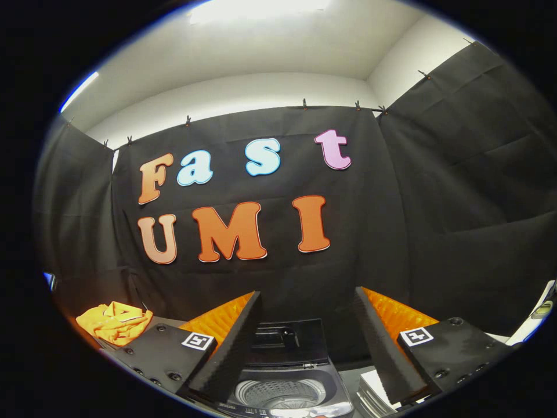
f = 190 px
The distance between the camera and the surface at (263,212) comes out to 960 mm.
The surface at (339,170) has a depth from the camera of 1013 mm.
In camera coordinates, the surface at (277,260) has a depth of 918 mm.
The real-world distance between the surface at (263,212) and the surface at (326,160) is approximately 492 mm.
